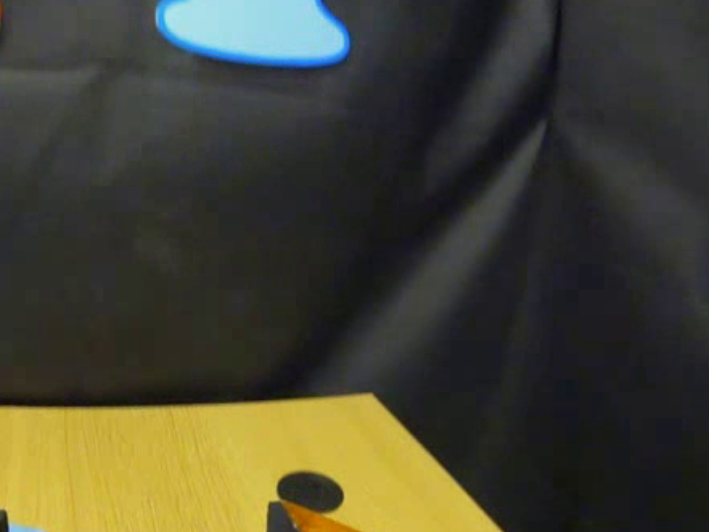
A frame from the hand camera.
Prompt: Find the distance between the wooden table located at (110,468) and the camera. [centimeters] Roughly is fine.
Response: 32 cm

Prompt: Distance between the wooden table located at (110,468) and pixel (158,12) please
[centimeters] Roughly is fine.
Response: 40 cm

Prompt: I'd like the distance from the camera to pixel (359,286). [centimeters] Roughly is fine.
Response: 53 cm

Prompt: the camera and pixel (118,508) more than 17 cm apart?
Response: yes

